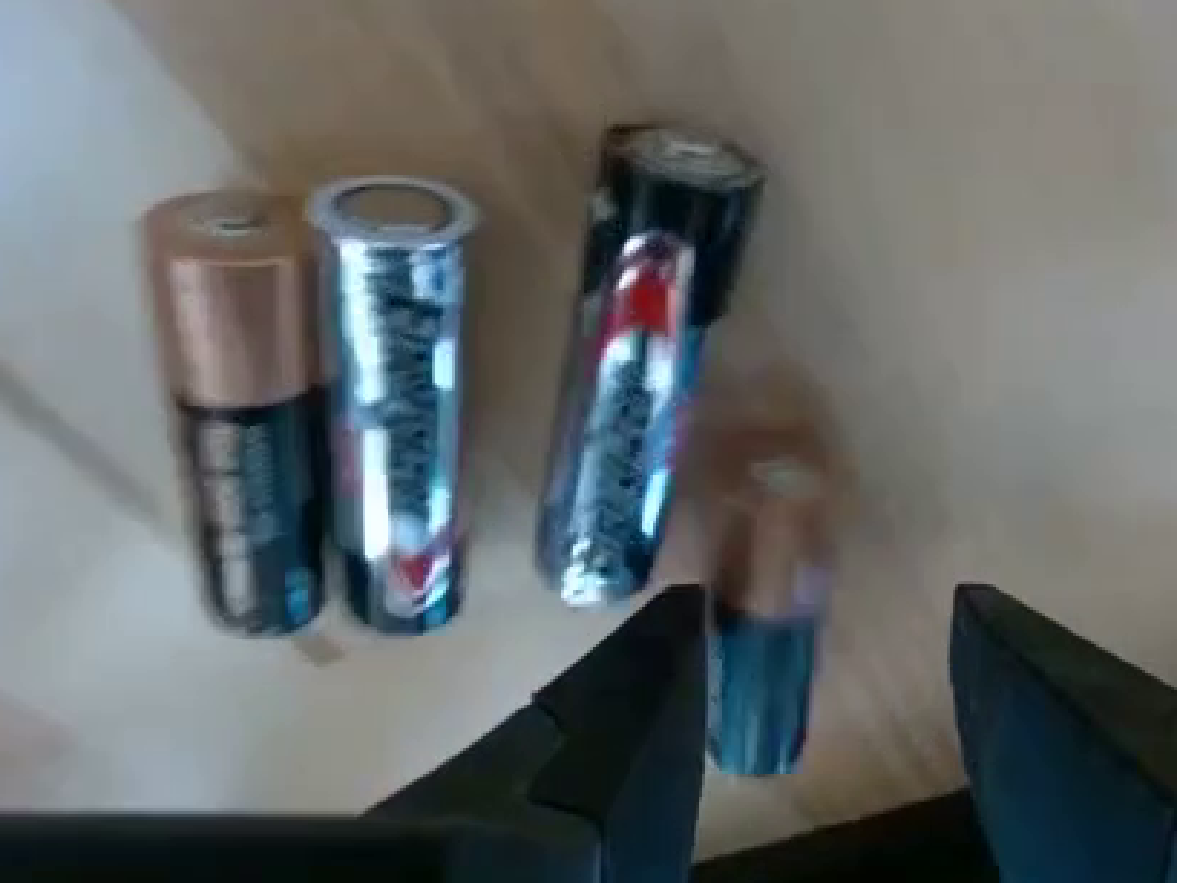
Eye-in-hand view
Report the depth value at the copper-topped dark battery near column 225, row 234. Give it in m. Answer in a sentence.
Looking through the camera, the copper-topped dark battery near column 225, row 234 is about 0.082 meters away.

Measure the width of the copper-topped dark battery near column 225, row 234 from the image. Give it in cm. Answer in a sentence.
The true width of the copper-topped dark battery near column 225, row 234 is 1.4 centimeters.

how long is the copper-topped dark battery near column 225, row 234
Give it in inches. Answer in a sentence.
At its longest, the copper-topped dark battery near column 225, row 234 measures roughly 1.9 inches.

